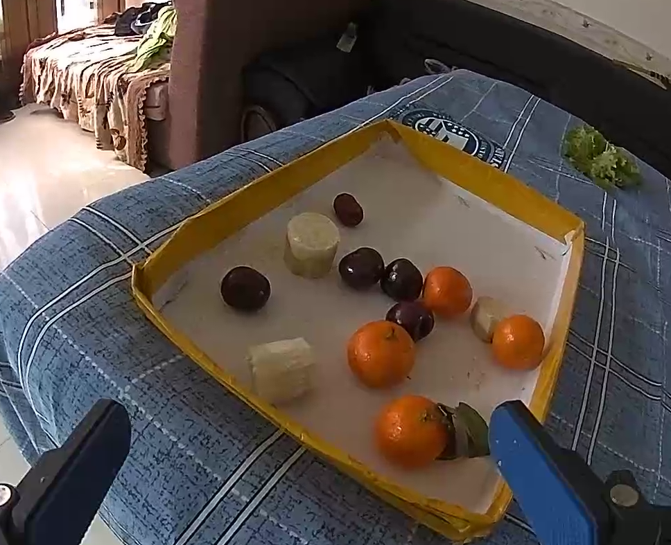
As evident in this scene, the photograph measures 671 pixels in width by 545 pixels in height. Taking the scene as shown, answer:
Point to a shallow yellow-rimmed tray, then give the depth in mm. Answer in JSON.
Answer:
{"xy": [202, 235], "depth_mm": 259}

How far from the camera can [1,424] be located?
2.607 feet

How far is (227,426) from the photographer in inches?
7.60

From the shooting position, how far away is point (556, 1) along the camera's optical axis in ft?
4.324

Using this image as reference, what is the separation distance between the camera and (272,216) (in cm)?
31.8

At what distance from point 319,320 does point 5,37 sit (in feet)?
10.090

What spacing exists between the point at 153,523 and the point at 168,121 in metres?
1.566

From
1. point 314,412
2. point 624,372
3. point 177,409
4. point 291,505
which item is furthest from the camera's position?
point 624,372

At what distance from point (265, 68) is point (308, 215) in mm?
1235

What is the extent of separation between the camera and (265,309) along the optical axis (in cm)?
25.8

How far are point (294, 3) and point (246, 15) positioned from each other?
0.720ft

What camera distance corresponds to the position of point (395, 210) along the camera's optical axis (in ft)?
1.189

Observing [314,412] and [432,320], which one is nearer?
[314,412]

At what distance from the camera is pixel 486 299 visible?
28.3cm

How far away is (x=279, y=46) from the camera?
1.387 meters

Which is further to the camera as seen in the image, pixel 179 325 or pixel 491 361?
pixel 491 361

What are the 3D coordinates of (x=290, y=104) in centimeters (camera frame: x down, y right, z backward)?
(-55.5, -14.3, -132.9)

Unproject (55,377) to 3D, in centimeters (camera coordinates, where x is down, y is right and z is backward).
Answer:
(5.8, -15.3, -19.3)
